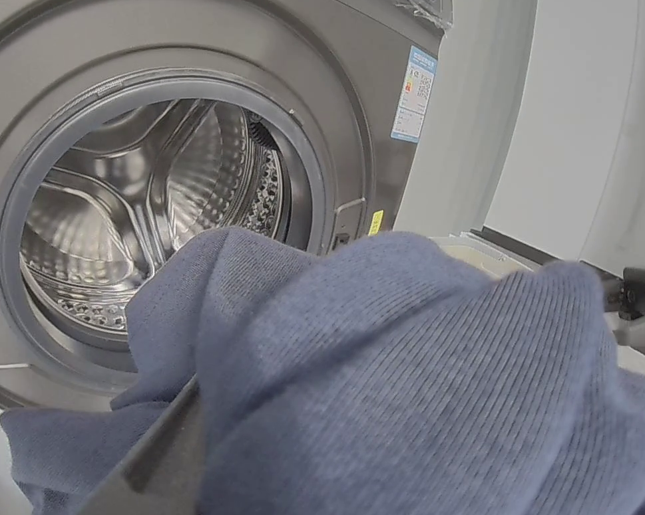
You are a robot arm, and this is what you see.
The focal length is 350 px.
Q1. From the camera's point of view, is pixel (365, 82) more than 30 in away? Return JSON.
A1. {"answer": false}

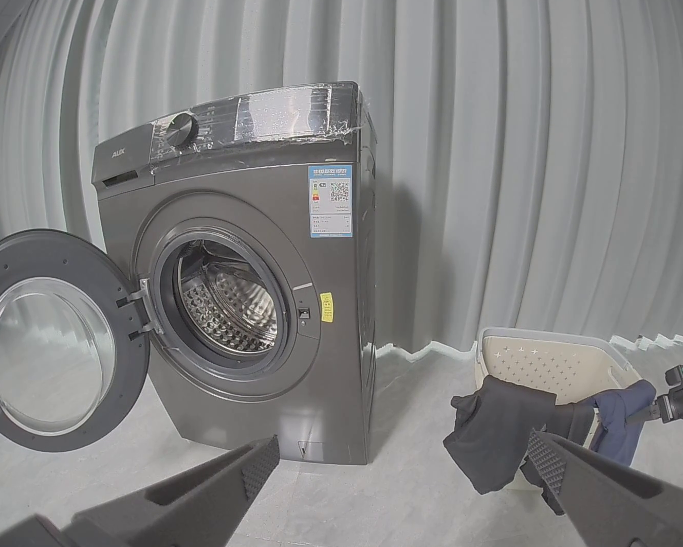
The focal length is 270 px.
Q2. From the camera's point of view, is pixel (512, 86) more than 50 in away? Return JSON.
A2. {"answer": false}

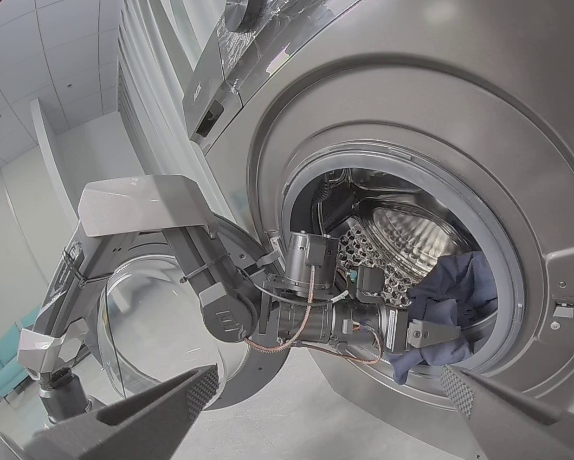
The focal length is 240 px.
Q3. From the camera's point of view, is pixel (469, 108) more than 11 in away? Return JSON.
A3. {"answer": false}

